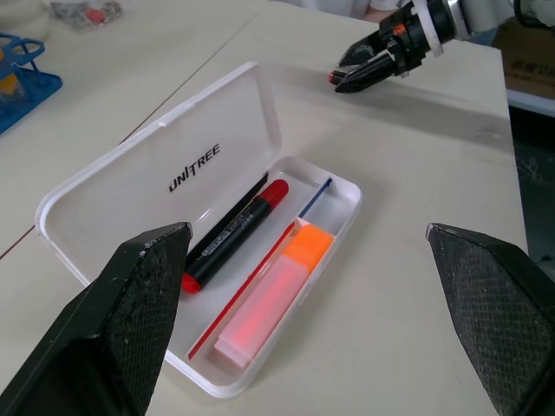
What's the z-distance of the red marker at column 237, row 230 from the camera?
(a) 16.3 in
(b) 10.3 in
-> b
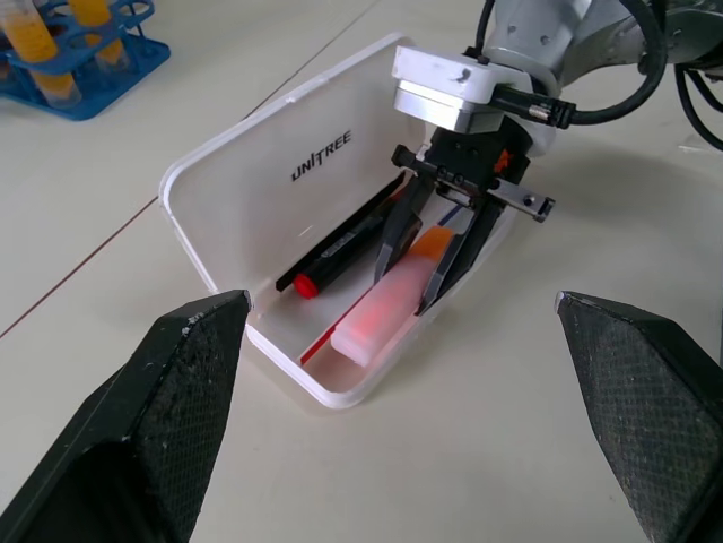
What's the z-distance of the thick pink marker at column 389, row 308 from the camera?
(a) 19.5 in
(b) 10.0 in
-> b
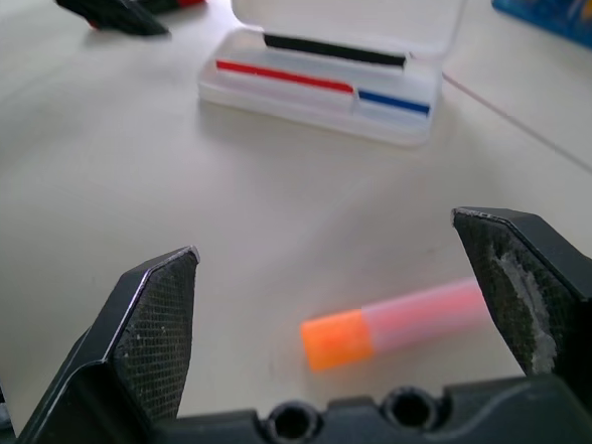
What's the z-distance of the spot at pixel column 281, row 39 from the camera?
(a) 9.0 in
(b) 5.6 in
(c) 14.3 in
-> c
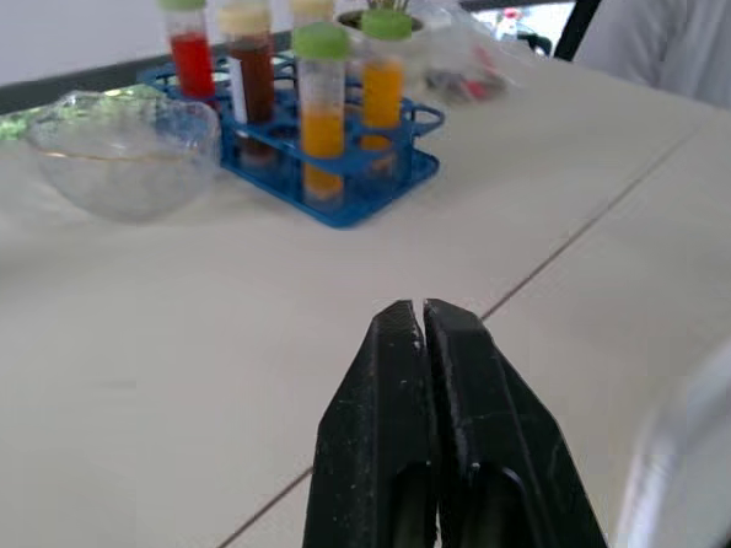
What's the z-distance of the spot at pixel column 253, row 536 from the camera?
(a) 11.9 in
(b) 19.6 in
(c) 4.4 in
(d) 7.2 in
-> d
